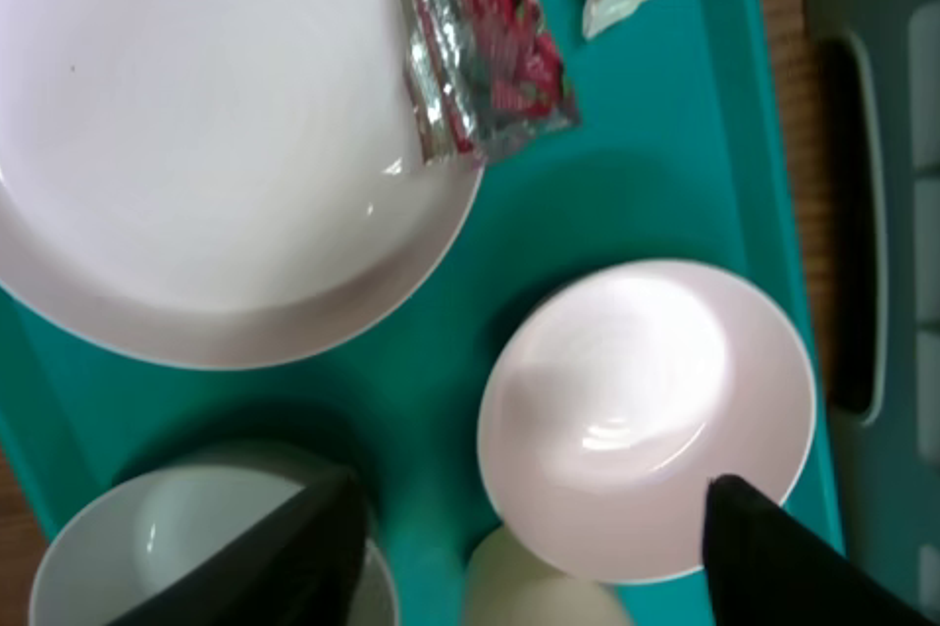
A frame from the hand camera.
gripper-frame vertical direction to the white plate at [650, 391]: down
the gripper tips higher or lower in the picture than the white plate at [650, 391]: lower
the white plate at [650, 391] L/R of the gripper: right
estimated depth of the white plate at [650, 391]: 26.4 cm
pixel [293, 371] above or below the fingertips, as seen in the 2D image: above
